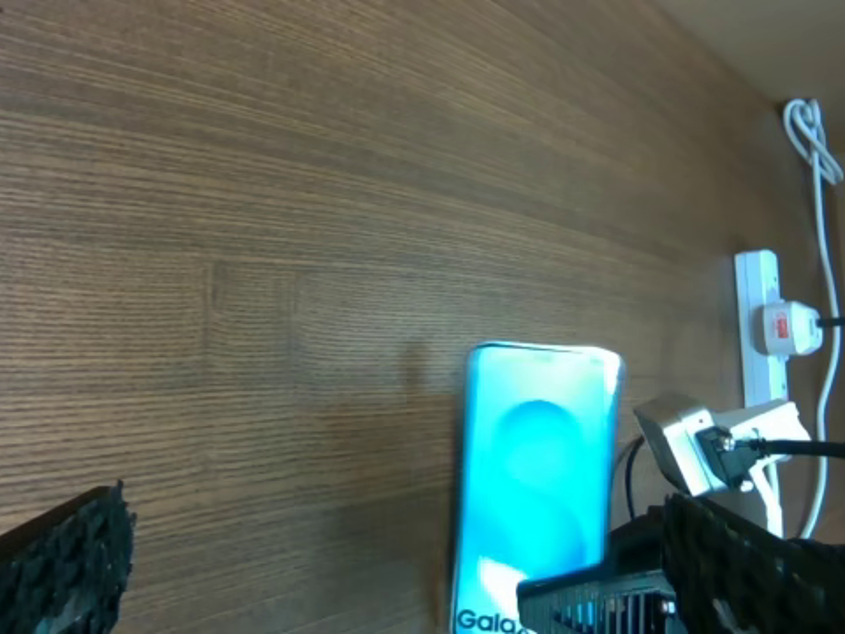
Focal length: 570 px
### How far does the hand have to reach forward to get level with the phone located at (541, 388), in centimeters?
14.6 centimeters.

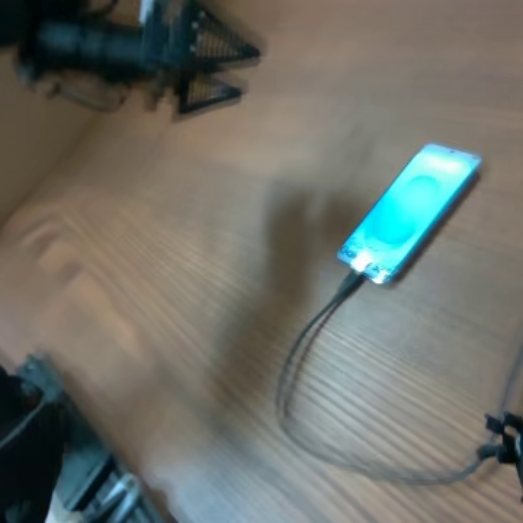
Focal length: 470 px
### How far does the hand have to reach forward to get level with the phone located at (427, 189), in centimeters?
37.1 centimeters.

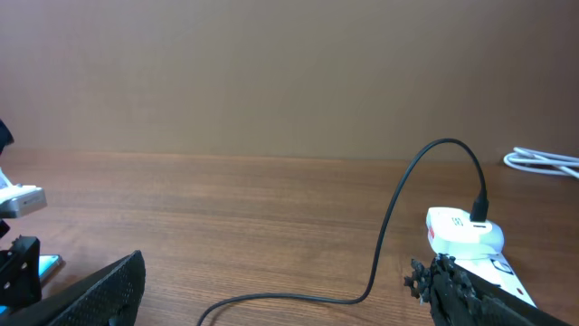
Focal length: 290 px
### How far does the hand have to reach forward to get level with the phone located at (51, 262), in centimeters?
20.1 centimeters.

